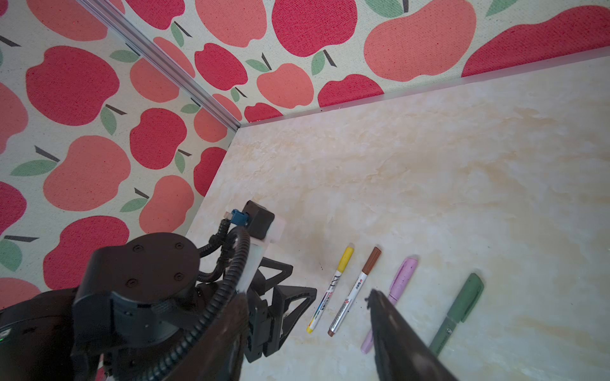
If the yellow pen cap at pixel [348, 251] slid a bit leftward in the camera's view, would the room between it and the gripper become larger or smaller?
Smaller
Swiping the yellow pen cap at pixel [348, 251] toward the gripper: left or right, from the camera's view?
Left
